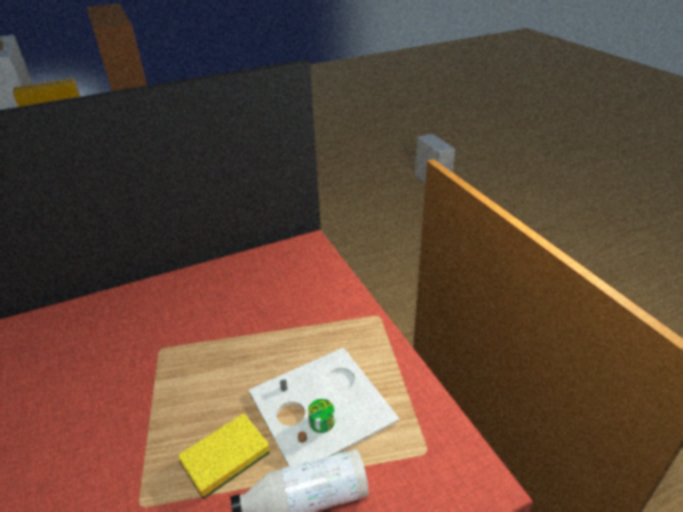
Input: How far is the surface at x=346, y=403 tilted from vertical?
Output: around 90 degrees
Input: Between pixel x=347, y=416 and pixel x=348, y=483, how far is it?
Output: around 5.7 inches
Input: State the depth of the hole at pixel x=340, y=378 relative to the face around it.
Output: around 0.3 inches
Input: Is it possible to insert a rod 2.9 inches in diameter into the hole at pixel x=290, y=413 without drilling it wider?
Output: nope
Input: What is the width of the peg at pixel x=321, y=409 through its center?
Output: around 1.6 inches
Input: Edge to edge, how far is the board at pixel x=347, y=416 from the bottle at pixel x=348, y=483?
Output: around 0.5 inches
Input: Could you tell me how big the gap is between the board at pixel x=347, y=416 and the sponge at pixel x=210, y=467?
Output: around 0.6 inches
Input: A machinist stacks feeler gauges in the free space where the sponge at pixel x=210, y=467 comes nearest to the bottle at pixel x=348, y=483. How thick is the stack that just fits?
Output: around 1.6 inches
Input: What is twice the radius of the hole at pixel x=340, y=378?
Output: around 2.0 inches
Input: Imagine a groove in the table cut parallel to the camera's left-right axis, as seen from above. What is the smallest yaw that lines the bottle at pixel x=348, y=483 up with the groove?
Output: around 15 degrees
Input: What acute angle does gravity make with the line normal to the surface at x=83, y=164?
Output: around 90 degrees
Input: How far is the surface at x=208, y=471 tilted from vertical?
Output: around 90 degrees
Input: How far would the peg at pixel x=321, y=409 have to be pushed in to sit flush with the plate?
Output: around 1.3 inches
